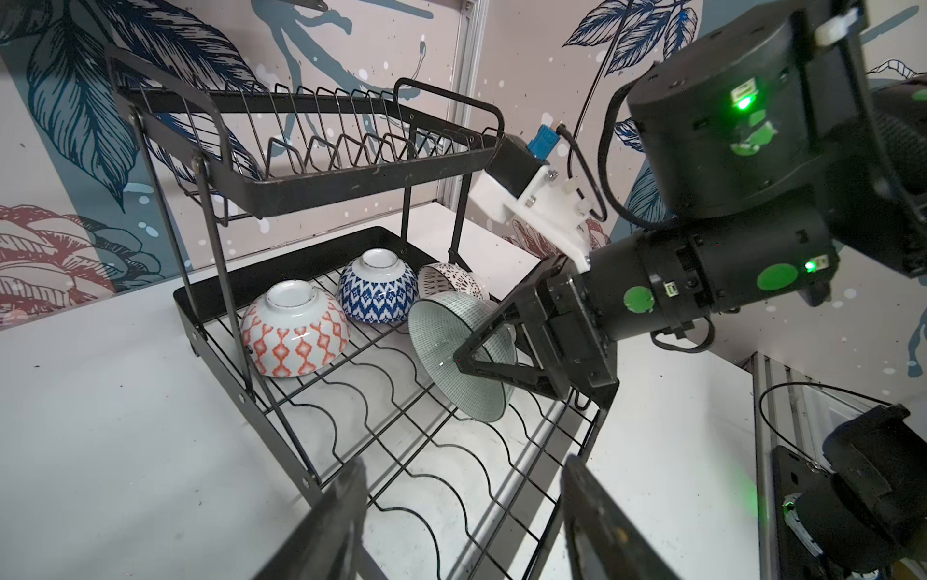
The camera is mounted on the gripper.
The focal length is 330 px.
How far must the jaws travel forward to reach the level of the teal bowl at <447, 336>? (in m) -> About 0.185 m.
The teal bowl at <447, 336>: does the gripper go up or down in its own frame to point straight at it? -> In the gripper frame, pointing straight at the teal bowl at <447, 336> requires the gripper to move down.
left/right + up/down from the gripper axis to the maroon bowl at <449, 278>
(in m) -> Move the gripper 0.013 m left and 0.072 m down.
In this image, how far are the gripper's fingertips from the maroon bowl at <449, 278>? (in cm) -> About 27.5 cm from the maroon bowl at <449, 278>.
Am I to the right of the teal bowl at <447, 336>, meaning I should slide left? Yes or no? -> yes
